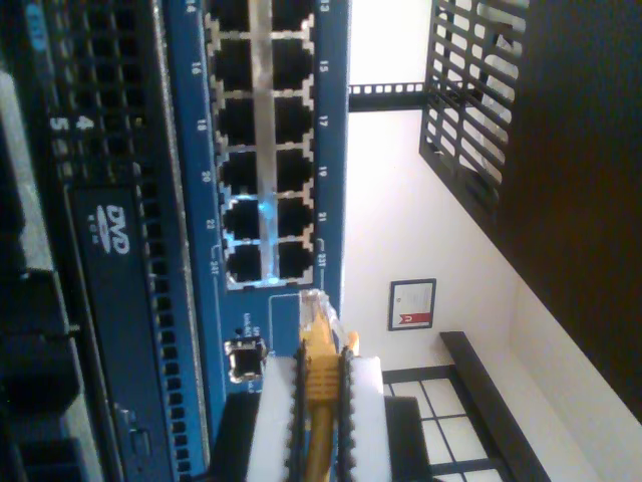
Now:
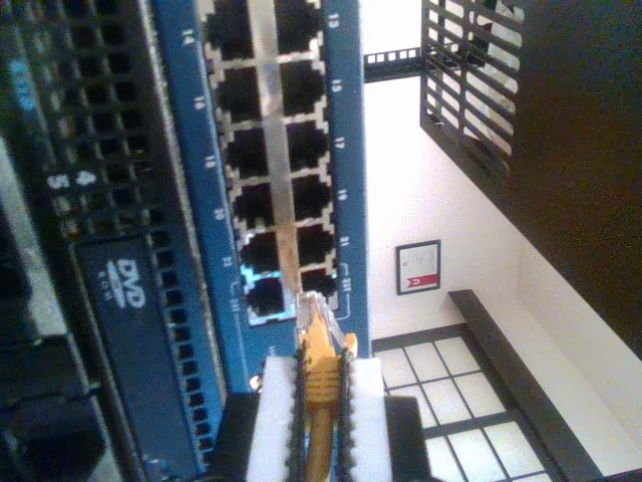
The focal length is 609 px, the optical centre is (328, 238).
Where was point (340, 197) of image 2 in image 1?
[320, 173]
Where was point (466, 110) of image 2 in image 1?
[463, 139]
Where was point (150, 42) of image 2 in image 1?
[155, 4]
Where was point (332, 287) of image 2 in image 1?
[308, 261]
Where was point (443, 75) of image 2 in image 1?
[444, 105]
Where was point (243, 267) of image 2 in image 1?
[225, 231]
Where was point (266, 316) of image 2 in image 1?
[243, 283]
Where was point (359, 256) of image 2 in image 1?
[335, 233]
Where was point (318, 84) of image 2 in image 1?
[307, 64]
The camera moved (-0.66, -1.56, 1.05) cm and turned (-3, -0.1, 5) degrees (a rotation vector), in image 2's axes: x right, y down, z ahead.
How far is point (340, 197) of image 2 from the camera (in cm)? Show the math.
Same point in image 1: (320, 173)
Lens distortion: small
With the camera's turn undone = (320, 173) rotated by (3, 0.1, -5) degrees = (314, 141)
Parallax in y = 141 - 197 = -56 px
Pixels from centre = 141 - 238 = -97 px
Depth = (focal length · move down - pixels from centre · move ahead) / parallax = (609 · (-1.56) - (-97) · 1.05) / (-56) = (-950.04 - (-101.85)) / (-56) = -848.19 / (-56) = 15.1 cm
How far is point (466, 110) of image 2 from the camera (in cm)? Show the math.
Same point in image 1: (463, 139)
Lens distortion: small
With the camera's turn undone = (463, 139) rotated by (3, 0.1, -5) degrees = (455, 94)
Parallax in y = 94 - 110 = -16 px
Pixels from centre = 94 - 238 = -144 px
Depth = (focal length · move down - pixels from centre · move ahead) / parallax = (609 · (-1.56) - (-144) · 1.05) / (-16) = (-950.04 - (-151.2)) / (-16) = -798.84 / (-16) = 49.9 cm
